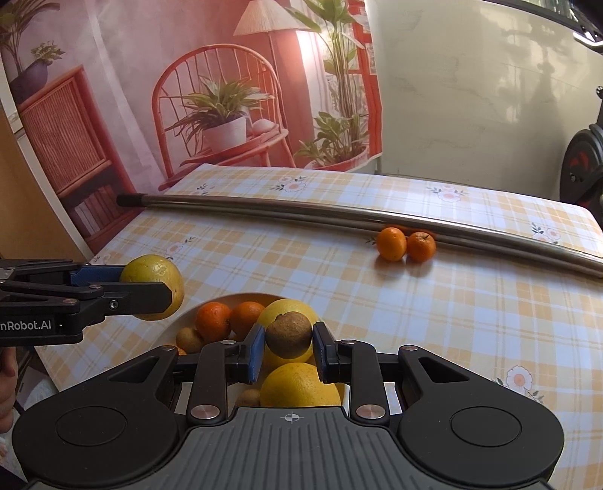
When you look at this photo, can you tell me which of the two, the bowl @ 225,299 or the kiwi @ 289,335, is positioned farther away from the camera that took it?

The bowl, by depth.

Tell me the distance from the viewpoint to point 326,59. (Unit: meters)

I'd estimate 0.809 m.

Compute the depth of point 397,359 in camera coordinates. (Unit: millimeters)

It's 86 mm away.

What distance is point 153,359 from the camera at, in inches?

Roughly 3.1 in from the viewpoint.

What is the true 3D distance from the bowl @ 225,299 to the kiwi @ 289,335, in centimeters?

Straight line: 17.2 cm.

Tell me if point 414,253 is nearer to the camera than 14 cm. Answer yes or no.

no

